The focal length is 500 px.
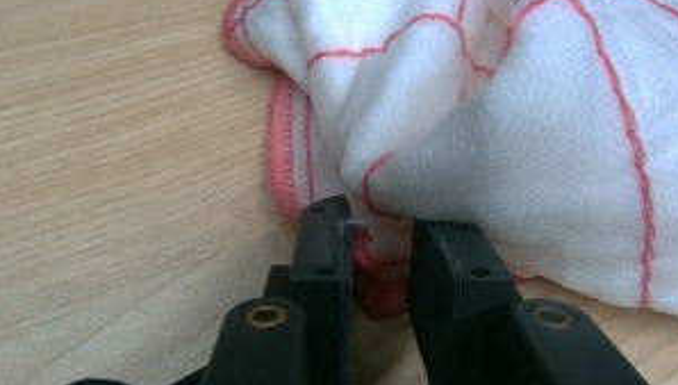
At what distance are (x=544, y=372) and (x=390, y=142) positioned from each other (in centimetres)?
4.9

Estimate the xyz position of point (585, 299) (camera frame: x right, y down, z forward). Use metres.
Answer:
(0.053, 0.023, 0.104)

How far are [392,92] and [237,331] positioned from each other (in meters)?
0.054

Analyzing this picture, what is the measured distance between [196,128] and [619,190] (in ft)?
0.327

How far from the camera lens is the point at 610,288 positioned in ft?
0.298

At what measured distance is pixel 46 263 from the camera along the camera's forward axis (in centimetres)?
11.0

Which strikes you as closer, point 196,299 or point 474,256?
point 474,256

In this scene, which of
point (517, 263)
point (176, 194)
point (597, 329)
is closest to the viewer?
point (597, 329)

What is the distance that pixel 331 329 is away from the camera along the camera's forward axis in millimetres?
73

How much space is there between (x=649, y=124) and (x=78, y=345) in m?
0.114

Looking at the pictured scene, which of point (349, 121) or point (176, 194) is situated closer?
point (349, 121)

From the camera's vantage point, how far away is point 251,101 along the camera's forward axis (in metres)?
0.139

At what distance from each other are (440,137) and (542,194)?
1.9 cm

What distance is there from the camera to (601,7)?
83 millimetres

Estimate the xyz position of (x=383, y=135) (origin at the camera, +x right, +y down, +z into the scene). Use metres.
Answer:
(0.008, -0.010, 0.093)

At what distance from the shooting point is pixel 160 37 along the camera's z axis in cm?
14.9

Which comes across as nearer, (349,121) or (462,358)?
(462,358)

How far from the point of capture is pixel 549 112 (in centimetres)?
7.7

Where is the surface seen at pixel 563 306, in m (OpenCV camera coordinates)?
(0.032, 0.016, 0.070)

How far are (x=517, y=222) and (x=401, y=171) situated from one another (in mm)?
21

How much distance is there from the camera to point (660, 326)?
113 millimetres

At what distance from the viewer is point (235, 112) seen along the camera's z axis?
0.447 ft

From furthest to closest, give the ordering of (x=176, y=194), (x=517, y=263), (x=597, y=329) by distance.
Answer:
(x=176, y=194) → (x=517, y=263) → (x=597, y=329)
